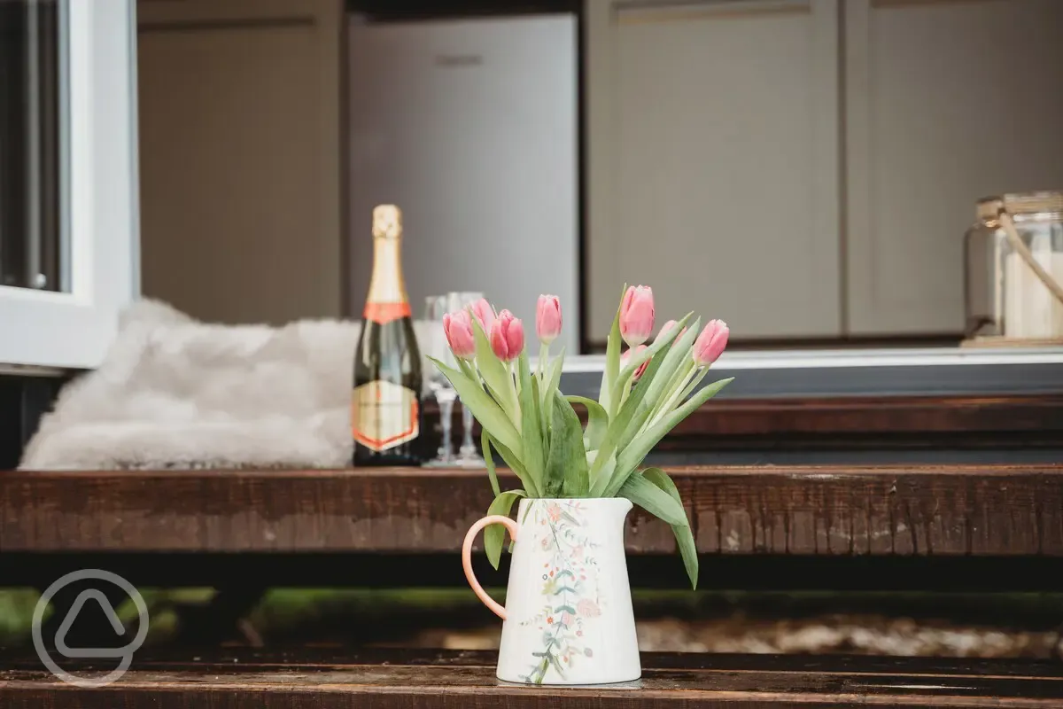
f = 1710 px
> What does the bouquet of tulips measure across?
1 ft
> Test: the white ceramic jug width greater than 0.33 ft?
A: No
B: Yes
B: Yes
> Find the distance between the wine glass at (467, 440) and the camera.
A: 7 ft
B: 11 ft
A: 7 ft
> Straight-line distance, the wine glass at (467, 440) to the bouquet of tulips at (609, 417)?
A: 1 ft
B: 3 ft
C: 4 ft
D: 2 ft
D: 2 ft
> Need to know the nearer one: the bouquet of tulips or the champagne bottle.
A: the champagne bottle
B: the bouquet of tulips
B: the bouquet of tulips
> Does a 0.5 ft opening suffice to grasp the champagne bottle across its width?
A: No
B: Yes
B: Yes
